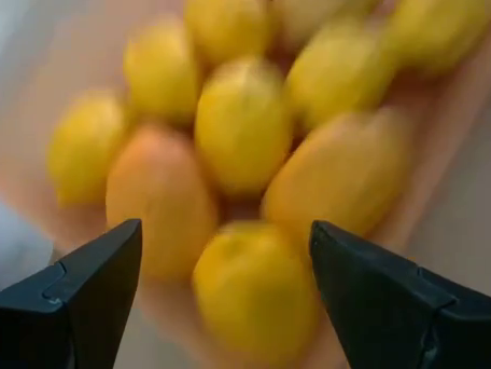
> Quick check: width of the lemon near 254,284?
5.6 cm
